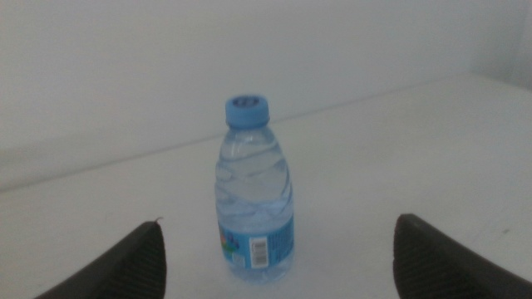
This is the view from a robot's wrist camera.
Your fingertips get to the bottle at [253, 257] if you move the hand 14 millimetres left, 124 millimetres down and 153 millimetres forward.
